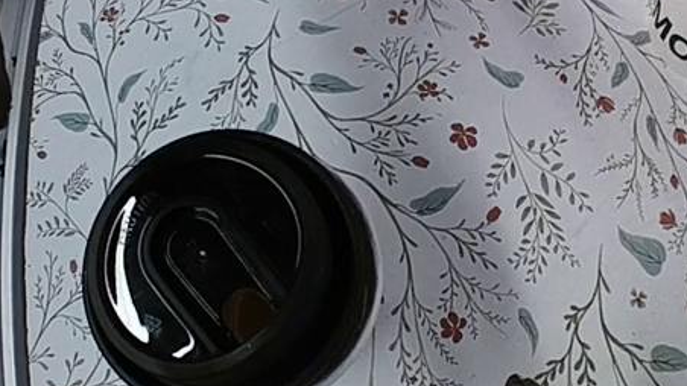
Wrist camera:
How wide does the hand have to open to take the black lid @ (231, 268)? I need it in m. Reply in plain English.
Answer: 0.085 meters, roughly.
